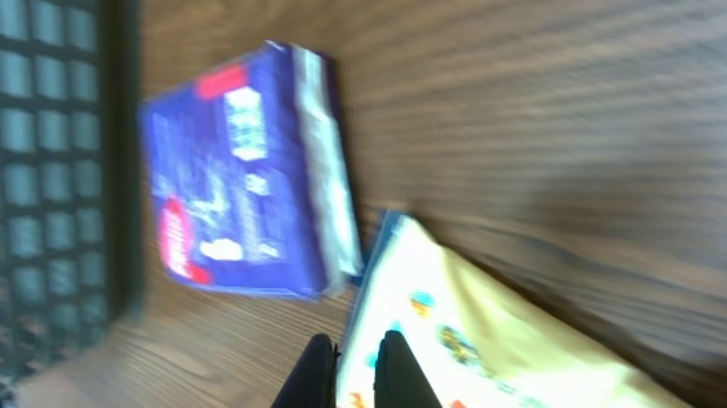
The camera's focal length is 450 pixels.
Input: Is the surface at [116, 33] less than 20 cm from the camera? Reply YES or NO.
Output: NO.
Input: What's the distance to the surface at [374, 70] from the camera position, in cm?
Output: It's 24.4 cm away.
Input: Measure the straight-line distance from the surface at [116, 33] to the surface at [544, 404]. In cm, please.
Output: It comes to 37.9 cm.
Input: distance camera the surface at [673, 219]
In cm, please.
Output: Close to 17.9 cm.
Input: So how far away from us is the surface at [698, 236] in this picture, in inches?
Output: The camera is 6.9 in from the surface at [698, 236].
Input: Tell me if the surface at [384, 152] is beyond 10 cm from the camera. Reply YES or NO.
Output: YES.
